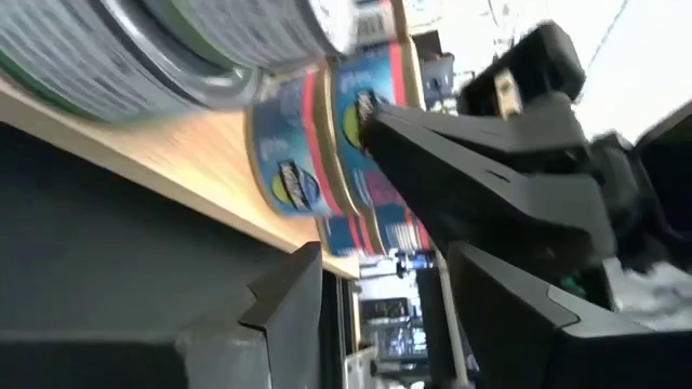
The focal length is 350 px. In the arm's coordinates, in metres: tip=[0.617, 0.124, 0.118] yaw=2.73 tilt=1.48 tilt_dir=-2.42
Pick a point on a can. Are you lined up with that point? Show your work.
Can: at (298, 178)
Spot straight below the gripper: (381, 259)
Gap right in the image ≈ 0.015 m, ignoring height (the point only appears left of the landing spot because of the viewpoint)
Gap up in the image ≈ 0.061 m
Image right, in the arm's axes = (cos(yaw), sin(yaw)) = (cos(2.73), sin(2.73)) = (-0.916, 0.400)
Image up, in the arm's axes = (-sin(yaw), cos(yaw)) = (-0.400, -0.916)
Move = gap right × image right + gap up × image up = 0.015 × (-0.916, 0.400) + 0.061 × (-0.400, -0.916) = (-0.038, -0.050) m
New position = tip + move = (0.617, 0.124) + (-0.038, -0.050) = (0.579, 0.074) m
Distance to move = √((-0.038)² + (-0.050)²) = 0.063 m
Lined up (within 0.02 m)? 0.063 ≥ 0.02, so no
